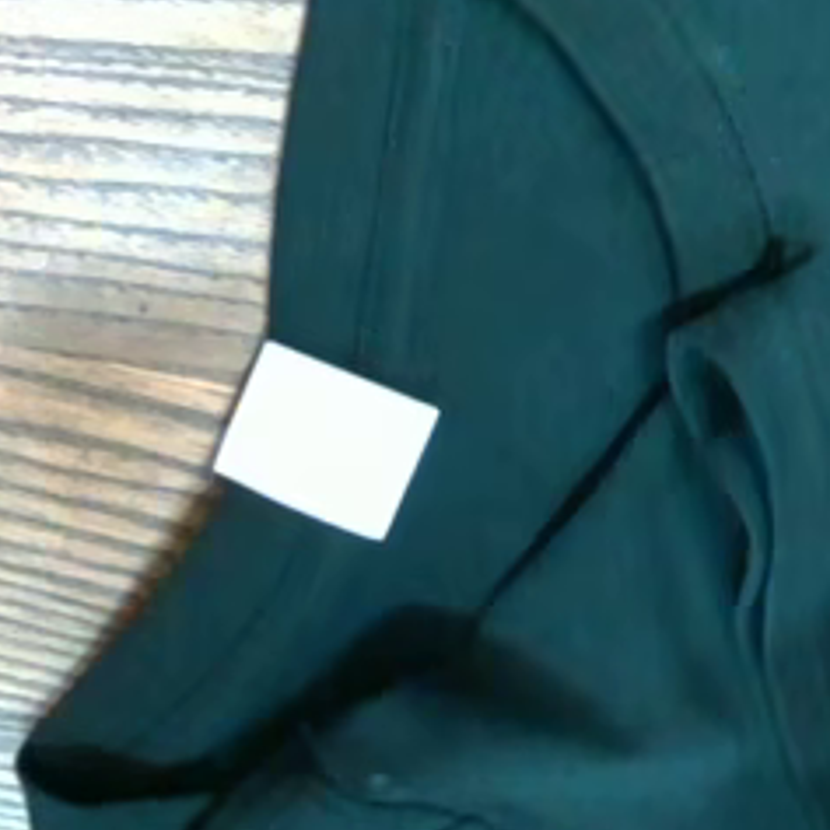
The span of the white label near (327, 436) from edge to edge is three centimetres.
